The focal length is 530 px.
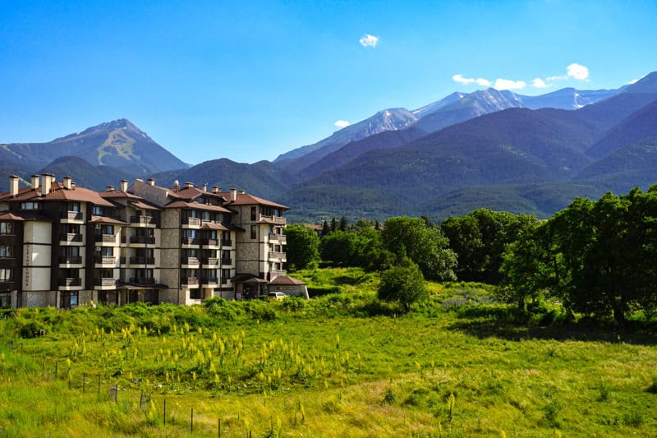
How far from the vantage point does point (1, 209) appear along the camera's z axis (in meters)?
55.5

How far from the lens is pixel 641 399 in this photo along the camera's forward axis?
79.5ft

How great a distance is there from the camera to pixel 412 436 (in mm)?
19609

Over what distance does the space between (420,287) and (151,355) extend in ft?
93.3

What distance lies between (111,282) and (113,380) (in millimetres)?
27790

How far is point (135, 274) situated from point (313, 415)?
138ft

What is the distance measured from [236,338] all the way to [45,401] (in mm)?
17616

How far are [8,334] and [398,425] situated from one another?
107 ft

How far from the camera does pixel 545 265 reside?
160ft

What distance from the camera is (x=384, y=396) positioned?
24828 millimetres

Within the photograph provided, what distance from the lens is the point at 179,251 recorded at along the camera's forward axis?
194 ft

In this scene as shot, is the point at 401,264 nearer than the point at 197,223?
No

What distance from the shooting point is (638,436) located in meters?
19.9

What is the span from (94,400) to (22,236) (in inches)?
1308

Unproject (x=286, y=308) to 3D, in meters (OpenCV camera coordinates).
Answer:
(-4.18, 8.85, 52.50)

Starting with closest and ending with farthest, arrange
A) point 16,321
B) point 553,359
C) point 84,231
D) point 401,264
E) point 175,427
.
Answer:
point 175,427 → point 553,359 → point 16,321 → point 84,231 → point 401,264

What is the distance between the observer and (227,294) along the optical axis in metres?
64.1

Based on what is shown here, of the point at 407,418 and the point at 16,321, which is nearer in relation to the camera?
the point at 407,418

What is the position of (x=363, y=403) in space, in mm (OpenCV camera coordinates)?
(1559, 8218, 23734)

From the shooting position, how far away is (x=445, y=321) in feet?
159

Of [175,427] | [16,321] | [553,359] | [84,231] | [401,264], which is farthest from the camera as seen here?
[401,264]

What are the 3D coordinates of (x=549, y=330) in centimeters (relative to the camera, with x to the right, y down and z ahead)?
(1789, 906, 4309)

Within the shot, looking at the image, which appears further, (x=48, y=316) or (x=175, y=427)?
(x=48, y=316)
